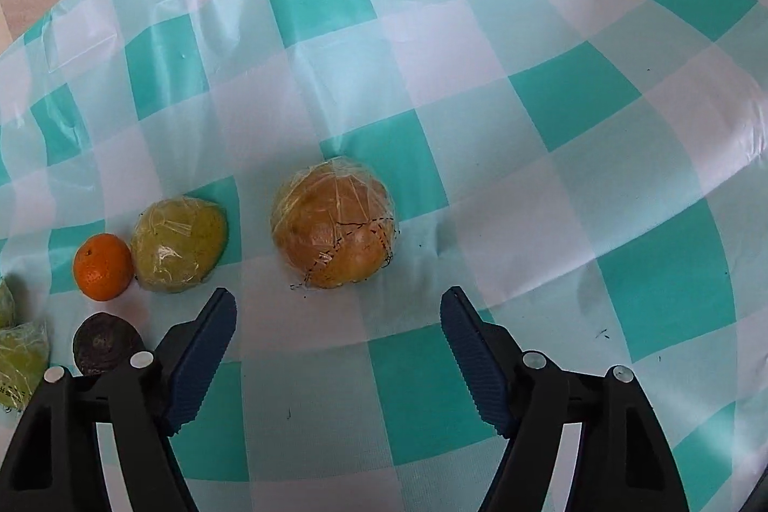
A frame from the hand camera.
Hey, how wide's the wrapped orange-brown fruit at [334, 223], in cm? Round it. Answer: 6 cm
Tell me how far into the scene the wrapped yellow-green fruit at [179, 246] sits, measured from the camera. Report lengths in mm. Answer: 158 mm
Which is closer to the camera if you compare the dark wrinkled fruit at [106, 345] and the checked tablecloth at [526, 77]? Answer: the dark wrinkled fruit
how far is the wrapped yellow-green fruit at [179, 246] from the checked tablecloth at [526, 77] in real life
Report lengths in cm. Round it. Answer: 21 cm
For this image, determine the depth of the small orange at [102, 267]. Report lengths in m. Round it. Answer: 0.15 m
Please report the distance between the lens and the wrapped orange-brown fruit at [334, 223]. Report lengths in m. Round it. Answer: 0.14 m
